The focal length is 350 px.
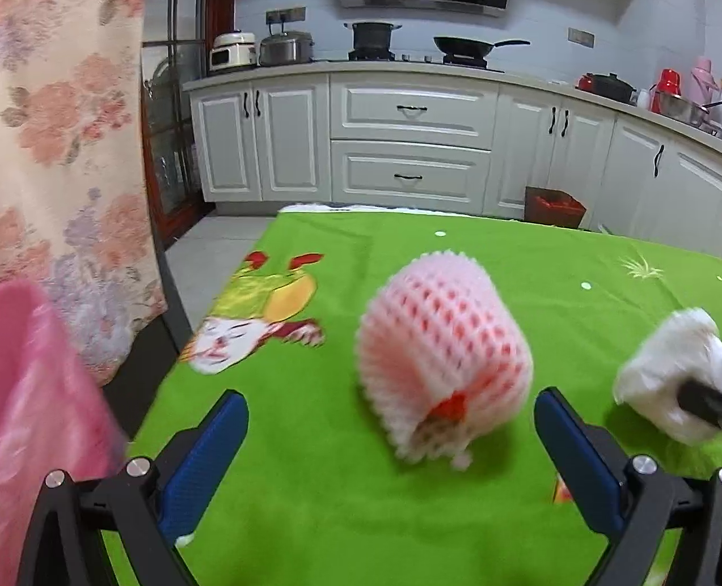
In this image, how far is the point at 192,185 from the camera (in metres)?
1.870

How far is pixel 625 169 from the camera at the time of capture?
111.7 cm

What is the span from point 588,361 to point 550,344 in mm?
31

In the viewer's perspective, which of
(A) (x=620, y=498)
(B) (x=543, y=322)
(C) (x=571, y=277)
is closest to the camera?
(A) (x=620, y=498)

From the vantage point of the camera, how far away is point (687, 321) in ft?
0.428

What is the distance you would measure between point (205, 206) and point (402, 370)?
82.31 inches

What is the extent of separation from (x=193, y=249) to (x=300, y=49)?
1.171 meters

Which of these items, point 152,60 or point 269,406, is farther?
point 152,60

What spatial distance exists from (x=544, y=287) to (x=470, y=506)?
19.7 cm

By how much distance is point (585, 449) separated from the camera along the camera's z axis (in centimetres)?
7.0

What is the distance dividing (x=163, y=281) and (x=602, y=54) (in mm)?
2390

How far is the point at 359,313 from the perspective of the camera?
24.4 centimetres

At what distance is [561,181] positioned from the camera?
1399mm

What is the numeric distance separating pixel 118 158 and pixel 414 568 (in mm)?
589

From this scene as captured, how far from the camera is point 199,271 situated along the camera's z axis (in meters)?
1.453

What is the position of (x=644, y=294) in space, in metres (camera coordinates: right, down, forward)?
(0.268, 0.001, 0.253)

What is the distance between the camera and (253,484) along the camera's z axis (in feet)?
0.479

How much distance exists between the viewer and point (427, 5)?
4.641ft

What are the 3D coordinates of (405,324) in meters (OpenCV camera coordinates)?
(0.019, 0.013, 0.148)

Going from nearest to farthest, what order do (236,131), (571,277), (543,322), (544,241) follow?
(543,322)
(571,277)
(544,241)
(236,131)

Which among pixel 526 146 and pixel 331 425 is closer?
pixel 331 425

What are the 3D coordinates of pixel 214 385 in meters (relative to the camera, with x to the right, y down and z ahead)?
(-0.091, 0.056, 0.196)

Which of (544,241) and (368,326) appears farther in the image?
(544,241)
